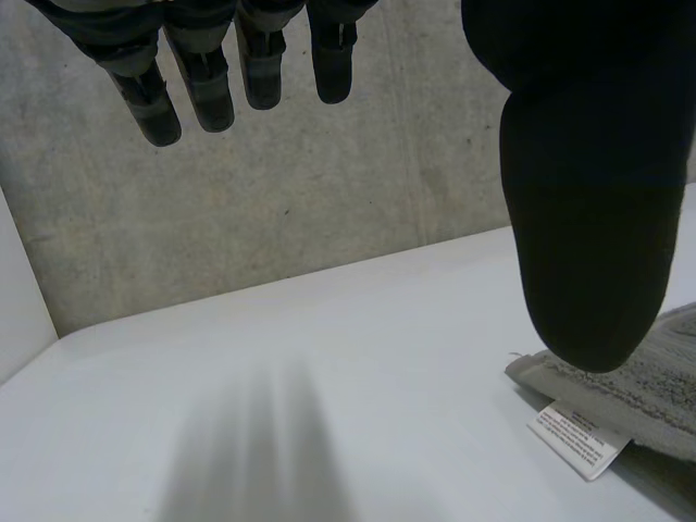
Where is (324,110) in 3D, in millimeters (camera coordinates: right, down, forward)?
(-36, -229, 631)

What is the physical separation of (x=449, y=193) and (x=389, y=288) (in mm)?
254

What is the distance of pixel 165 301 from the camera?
636 mm

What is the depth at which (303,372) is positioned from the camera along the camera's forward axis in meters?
0.36

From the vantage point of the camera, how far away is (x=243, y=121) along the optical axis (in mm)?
612

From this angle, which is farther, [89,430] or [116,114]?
[116,114]

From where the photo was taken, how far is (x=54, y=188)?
578 mm

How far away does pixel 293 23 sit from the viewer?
23.63 inches

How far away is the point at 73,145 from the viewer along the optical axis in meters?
0.57

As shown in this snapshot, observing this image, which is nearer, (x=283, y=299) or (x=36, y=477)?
(x=36, y=477)

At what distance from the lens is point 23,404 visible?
403mm

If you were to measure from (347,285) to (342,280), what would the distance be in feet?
0.09

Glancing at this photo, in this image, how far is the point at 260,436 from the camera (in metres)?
0.29

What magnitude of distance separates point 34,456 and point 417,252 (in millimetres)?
519

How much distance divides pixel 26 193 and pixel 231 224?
271mm

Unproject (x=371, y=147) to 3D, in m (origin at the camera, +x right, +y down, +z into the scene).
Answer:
(0.034, -0.181, 0.657)

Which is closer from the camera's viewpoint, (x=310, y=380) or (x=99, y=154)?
(x=310, y=380)

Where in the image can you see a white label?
(576, 436)
